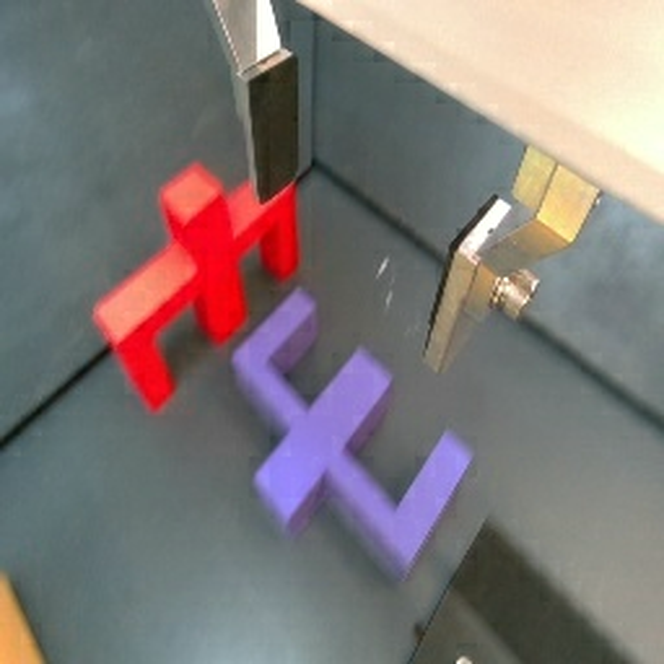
Give me the range from the camera to the spot at pixel (x=19, y=112). In centimeters, please. Number only. -> 28.3
Taking depth into account, what's the distance between the spot at pixel (x=634, y=569) and the spot at pixel (x=296, y=553)? In centimeters, please. Number only. -> 21.1
What's the spatial distance between the spot at pixel (x=392, y=478) and the spot at pixel (x=19, y=112)? In centimeters, please. Number only. -> 32.4
Depth comparison between the spot at pixel (x=278, y=60) and the spot at pixel (x=634, y=569): which is farther? -> spot at pixel (x=634, y=569)
Tell me how far it is between the spot at pixel (x=278, y=60) and the spot at pixel (x=250, y=540). In centimeters, please. Number only. -> 21.0
Would you say the spot at pixel (x=68, y=66) sits under 74 centimeters away from the camera? -> Yep
